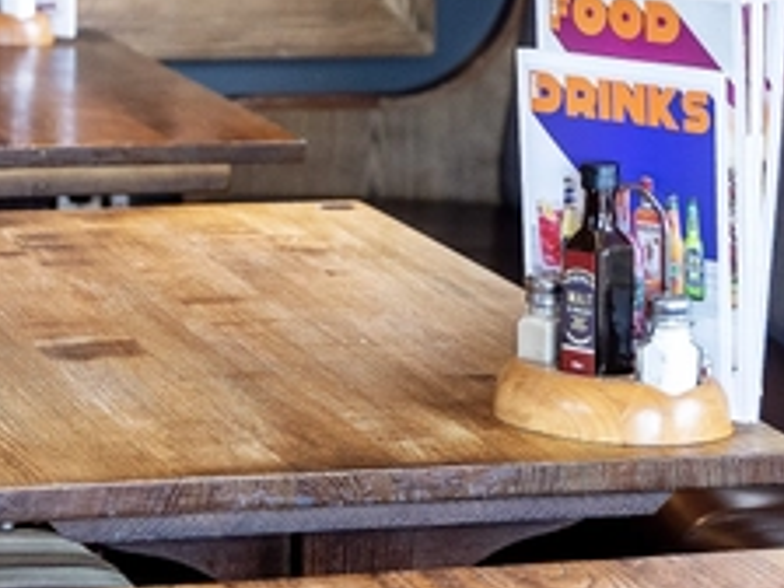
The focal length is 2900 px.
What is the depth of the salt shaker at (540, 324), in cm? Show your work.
Edges: (541, 269), (535, 365)
True size ~ 8.4 cm
Size in the image = sqrt((541 - 535)**2 + (365 - 269)**2) = 96 px
Depth = focal length * true size / size in the image = 2900 * 8.4 / 96 = 253.8 cm
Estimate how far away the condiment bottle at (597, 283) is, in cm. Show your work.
Edges: (600, 162), (596, 376)
True size ~ 18.6 cm
Size in the image = sqrt((600 - 596)**2 + (376 - 162)**2) = 214 px
Depth = focal length * true size / size in the image = 2900 * 18.6 / 214 = 252.1 cm
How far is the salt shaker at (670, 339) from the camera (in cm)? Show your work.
Edges: (669, 295), (669, 394)
True size ~ 8.5 cm
Size in the image = 394 - 295 = 99 px
Depth = focal length * true size / size in the image = 2900 * 8.5 / 99 = 249.0 cm
